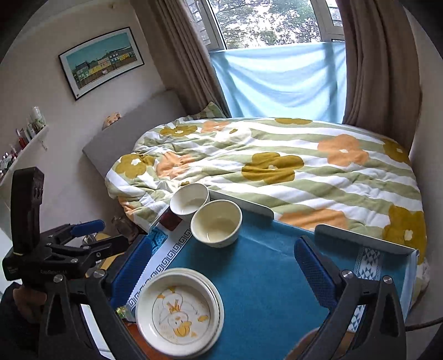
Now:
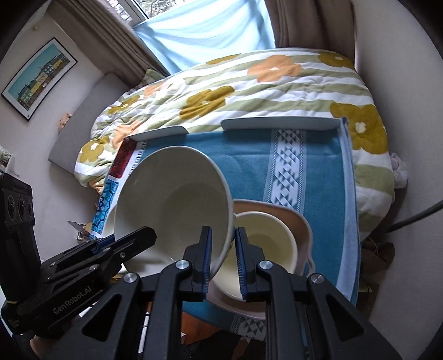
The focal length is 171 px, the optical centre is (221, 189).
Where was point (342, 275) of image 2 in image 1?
out of view
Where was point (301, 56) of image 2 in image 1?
[369, 142]
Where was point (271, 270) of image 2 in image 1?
on the gripper
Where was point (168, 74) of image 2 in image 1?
[229, 114]
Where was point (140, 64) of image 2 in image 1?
[204, 93]
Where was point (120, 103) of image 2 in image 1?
[173, 126]
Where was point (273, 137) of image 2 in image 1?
[359, 255]
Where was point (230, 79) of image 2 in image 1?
[300, 148]
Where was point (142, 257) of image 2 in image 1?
out of view
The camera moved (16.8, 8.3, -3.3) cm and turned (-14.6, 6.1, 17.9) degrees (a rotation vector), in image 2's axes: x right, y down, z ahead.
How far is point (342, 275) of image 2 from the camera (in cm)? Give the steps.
Match in image 1: out of view, so can't triangulate
Depth by eye ≈ 17.6 cm
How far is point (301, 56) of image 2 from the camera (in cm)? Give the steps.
Match in image 1: (369, 142)
Lens distortion: too large to triangulate
Depth by eye ≈ 63.9 cm
